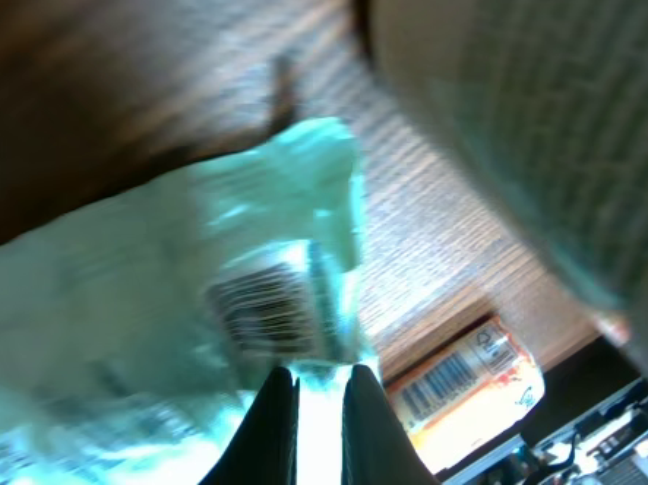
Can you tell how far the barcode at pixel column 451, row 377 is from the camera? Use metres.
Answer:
Around 0.165 m.
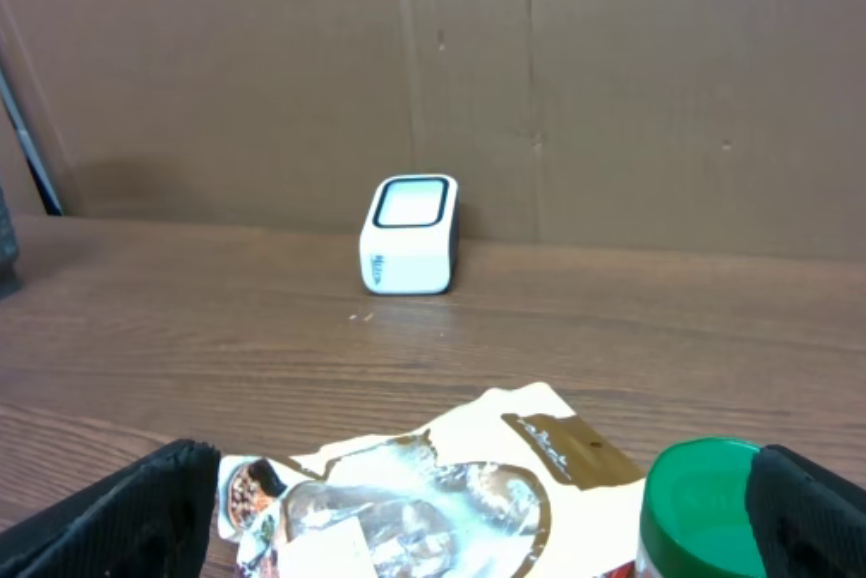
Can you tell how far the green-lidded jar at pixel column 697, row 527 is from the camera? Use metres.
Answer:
Around 0.199 m.
